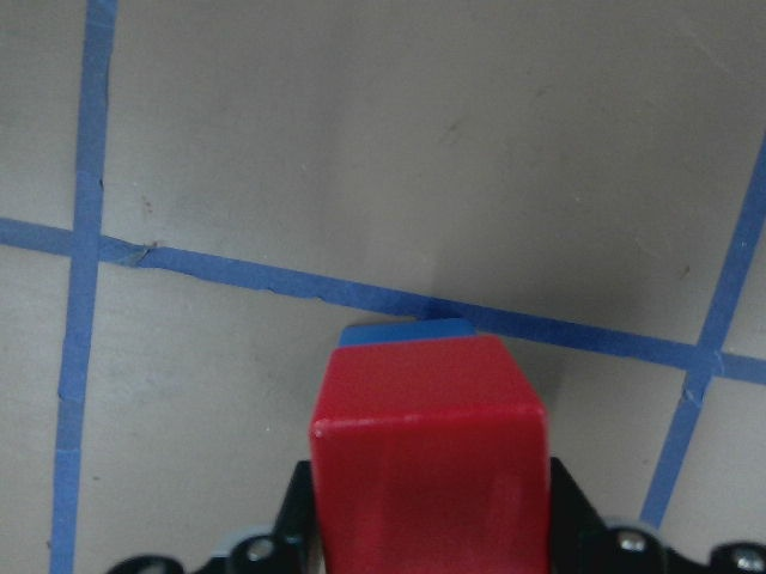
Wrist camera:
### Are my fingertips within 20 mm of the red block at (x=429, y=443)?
No.

